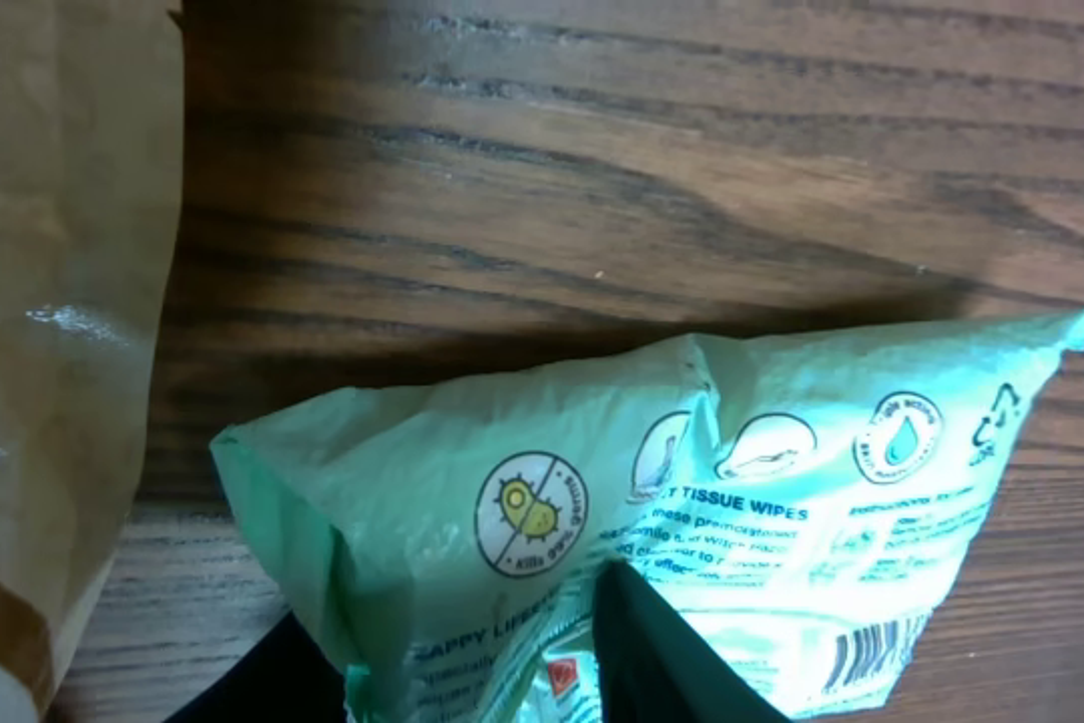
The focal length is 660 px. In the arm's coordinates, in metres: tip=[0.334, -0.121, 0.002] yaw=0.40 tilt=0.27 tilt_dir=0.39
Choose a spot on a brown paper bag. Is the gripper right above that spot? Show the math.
Brown paper bag: at (13, 93)
Going straight down, the gripper lands at: (479, 593)
Error right in the image: about -0.041 m
Error up in the image: about 0.068 m
Image right, in the arm's axes = (cos(yaw), sin(yaw)) = (cos(0.40), sin(0.40)) = (0.921, 0.389)
Image up, in the arm's axes = (-sin(yaw), cos(yaw)) = (-0.389, 0.921)
Move = error right * image right + error up * image up = -0.041 * (0.921, 0.389) + 0.068 * (-0.389, 0.921) = (-0.064, 0.047) m
New position = tip + move = (0.334, -0.121) + (-0.064, 0.047) = (0.270, -0.074) m
Distance to move = sqrt((-0.064)^2 + 0.047^2) = 0.079 m
Lined up (within 0.02 m)? 0.079 >= 0.02, so no
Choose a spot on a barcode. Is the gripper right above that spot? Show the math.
Barcode: at (874, 651)
Going straight down, the gripper lands at: (479, 593)
Error right in the image: about 0.063 m
Error up in the image: about -0.015 m
Image right, in the arm's axes = (cos(yaw), sin(yaw)) = (cos(0.40), sin(0.40)) = (0.921, 0.389)
Image up, in the arm's axes = (-sin(yaw), cos(yaw)) = (-0.389, 0.921)
Move = error right * image right + error up * image up = 0.063 * (0.921, 0.389) + (-0.015) * (-0.389, 0.921) = (0.064, 0.011) m
New position = tip + move = (0.334, -0.121) + (0.064, 0.011) = (0.398, -0.110) m
Distance to move = sqrt(0.064^2 + 0.011^2) = 0.065 m
Lined up (within 0.02 m)? 0.065 >= 0.02, so no
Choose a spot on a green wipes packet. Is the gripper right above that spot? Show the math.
Green wipes packet: at (771, 464)
Going straight down, the gripper lands at: (479, 593)
Error right in the image: about 0.036 m
Error up in the image: about 0.025 m
Image right, in the arm's axes = (cos(yaw), sin(yaw)) = (cos(0.40), sin(0.40)) = (0.921, 0.389)
Image up, in the arm's axes = (-sin(yaw), cos(yaw)) = (-0.389, 0.921)
Move = error right * image right + error up * image up = 0.036 * (0.921, 0.389) + 0.025 * (-0.389, 0.921) = (0.023, 0.037) m
New position = tip + move = (0.334, -0.121) + (0.023, 0.037) = (0.357, -0.084) m
Distance to move = sqrt(0.023^2 + 0.037^2) = 0.044 m
Lined up (within 0.02 m)? 0.044 >= 0.02, so no
